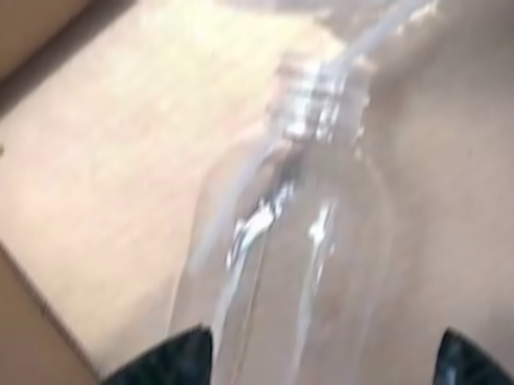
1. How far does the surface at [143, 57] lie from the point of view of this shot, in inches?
6
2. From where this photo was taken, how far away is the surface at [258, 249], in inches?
6
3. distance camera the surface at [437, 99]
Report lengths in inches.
6
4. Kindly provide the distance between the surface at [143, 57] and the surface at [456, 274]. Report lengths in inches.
3
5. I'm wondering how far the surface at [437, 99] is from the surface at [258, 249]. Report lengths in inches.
2
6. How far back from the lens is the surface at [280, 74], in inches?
6
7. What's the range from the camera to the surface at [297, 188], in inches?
6
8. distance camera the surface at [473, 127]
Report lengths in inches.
6
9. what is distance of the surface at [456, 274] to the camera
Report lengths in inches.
6
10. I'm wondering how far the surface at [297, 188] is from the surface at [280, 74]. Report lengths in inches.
1
